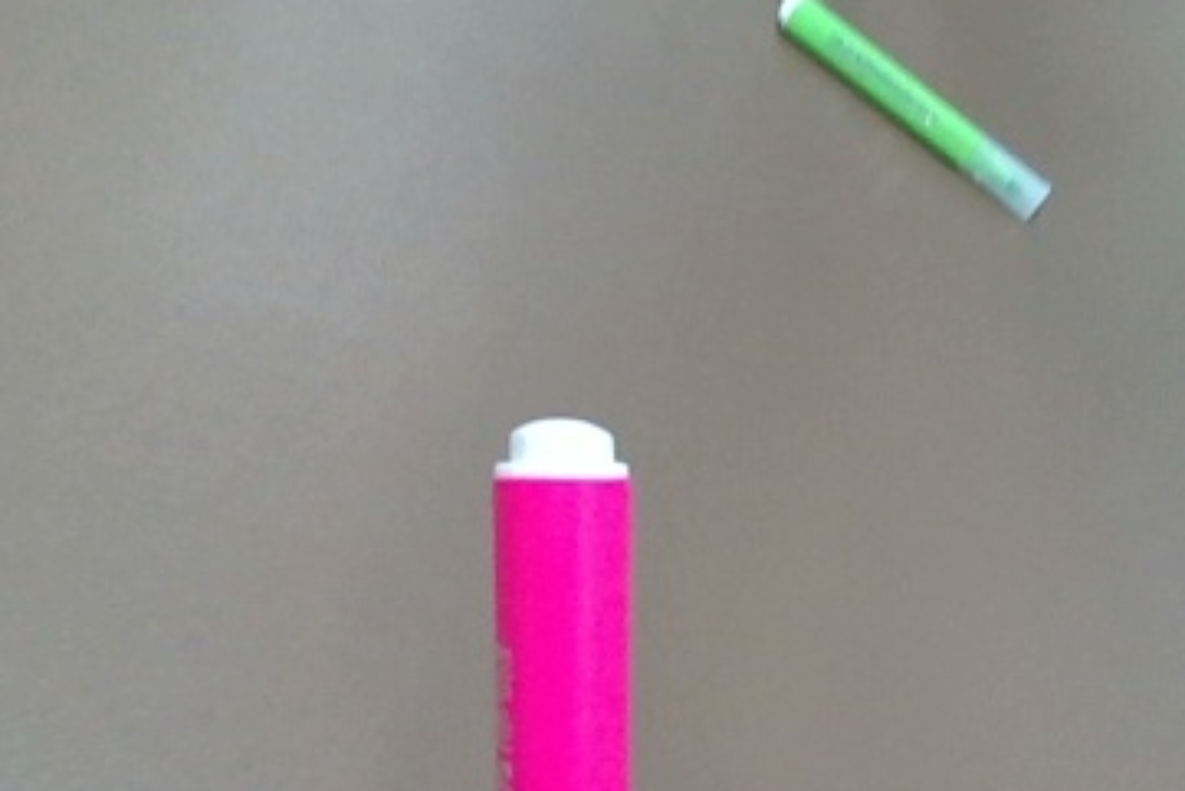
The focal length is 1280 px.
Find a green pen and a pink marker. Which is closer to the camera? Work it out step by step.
Green pen: at (809, 18), depth ≈ 49.9 cm
Pink marker: at (559, 490), depth ≈ 12.8 cm
Depths: 12.8 < 49.9
Closer to the camera: pink marker
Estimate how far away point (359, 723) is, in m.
0.312
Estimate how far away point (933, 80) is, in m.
0.541
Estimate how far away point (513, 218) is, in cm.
41.8
